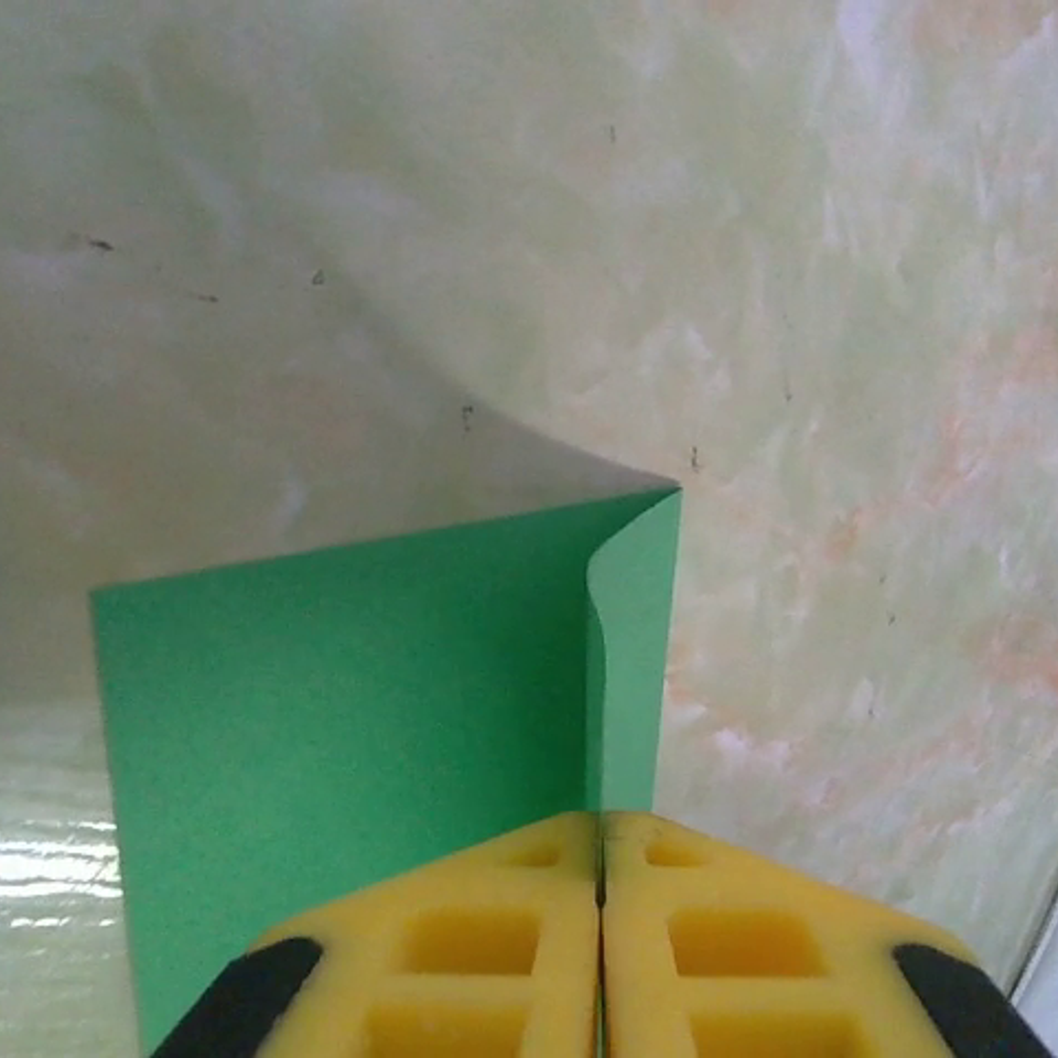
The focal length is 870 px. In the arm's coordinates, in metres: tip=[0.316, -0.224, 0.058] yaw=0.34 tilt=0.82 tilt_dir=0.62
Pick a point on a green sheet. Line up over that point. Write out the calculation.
Green sheet: at (336, 717)
Where the gripper would land: (388, 670)
Error right in the image ~ -0.009 m
Error up in the image ~ -0.004 m
Image right, in the arm's axes = (cos(yaw), sin(yaw)) = (cos(0.34), sin(0.34)) = (0.943, 0.333)
Image up, in the arm's axes = (-sin(yaw), cos(yaw)) = (-0.333, 0.943)
Move = error right * image right + error up * image up = -0.009 * (0.943, 0.333) + (-0.004) * (-0.333, 0.943) = (-0.007, -0.007) m
New position = tip + move = (0.316, -0.224) + (-0.007, -0.007) = (0.309, -0.231) m
Distance to move = sqrt((-0.007)**2 + (-0.007)**2) = 0.010 m
Lined up already (within 0.02 m)? 0.010 < 0.02, so yes
